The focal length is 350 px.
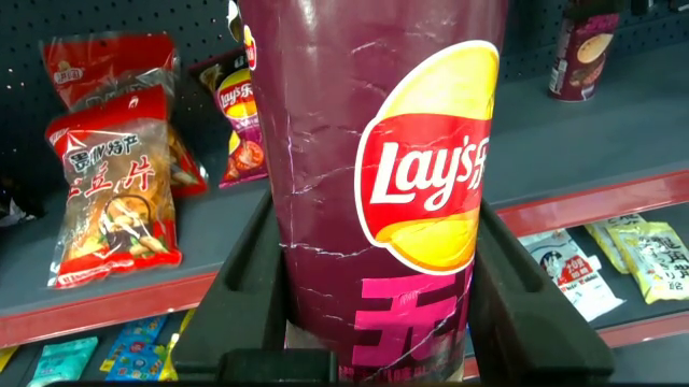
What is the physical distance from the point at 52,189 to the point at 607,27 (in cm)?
95.4

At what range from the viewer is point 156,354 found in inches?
30.50

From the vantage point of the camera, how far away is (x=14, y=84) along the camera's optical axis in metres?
0.541

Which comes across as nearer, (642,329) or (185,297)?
(185,297)

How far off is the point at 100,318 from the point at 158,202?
15.6 centimetres

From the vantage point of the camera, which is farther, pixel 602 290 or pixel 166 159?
pixel 602 290

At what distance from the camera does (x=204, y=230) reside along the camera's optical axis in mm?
464

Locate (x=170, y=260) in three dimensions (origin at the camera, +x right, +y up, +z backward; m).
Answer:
(-0.213, -0.077, -0.421)

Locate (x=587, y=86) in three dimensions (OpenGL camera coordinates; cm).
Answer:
(36.7, 16.8, -52.3)

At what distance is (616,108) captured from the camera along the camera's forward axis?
496 millimetres

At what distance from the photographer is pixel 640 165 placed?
0.394m

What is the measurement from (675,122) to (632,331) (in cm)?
44.6

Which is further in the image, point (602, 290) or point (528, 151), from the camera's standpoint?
point (602, 290)

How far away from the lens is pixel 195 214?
50.0 centimetres

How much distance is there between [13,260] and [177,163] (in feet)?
0.915

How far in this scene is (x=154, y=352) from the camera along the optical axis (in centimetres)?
77.9

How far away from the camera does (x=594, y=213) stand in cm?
38.3

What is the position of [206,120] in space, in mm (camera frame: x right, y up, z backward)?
(-239, 132, -596)

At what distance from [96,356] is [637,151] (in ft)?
3.618

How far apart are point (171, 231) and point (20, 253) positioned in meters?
0.280

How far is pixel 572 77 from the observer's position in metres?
0.524
